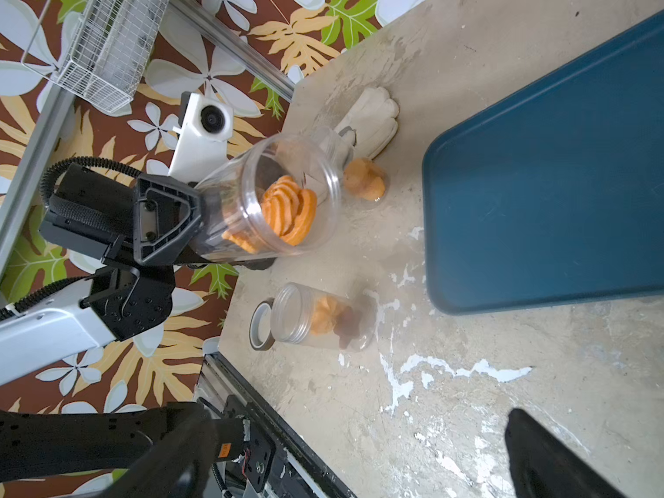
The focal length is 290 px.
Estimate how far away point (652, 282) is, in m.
0.215
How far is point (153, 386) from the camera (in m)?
0.697
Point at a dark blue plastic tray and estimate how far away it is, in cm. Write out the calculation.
Position in the image: (601, 189)
Endpoints: (592, 50), (617, 297)
Apparent size = sqrt((617 - 592)**2 + (297 - 50)**2) = 248 px
Real size ~ 21.9 cm
Depth = focal length * real size / apparent size = 290 * 21.9 / 248 = 25.6 cm
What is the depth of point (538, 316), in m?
0.264
